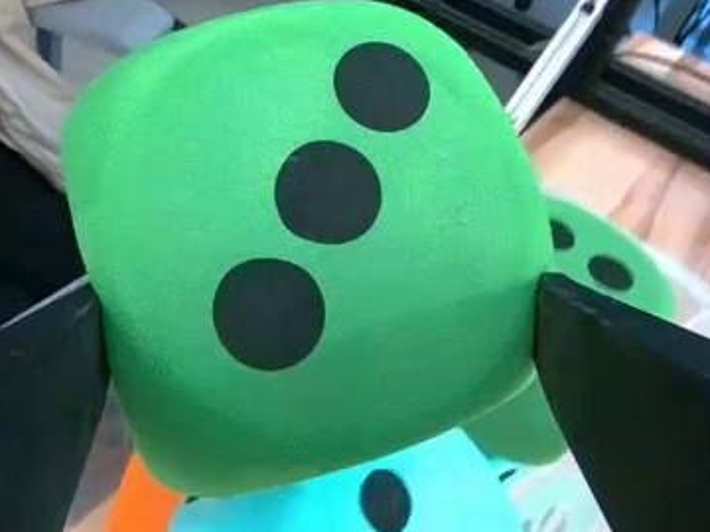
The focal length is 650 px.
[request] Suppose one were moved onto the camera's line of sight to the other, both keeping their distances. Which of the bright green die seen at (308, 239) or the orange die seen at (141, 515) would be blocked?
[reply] the orange die
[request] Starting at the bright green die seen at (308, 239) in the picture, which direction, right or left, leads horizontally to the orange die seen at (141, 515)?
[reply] left
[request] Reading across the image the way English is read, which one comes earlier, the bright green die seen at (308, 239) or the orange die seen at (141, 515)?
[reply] the orange die
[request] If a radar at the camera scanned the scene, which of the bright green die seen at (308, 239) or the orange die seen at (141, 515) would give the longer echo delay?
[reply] the orange die
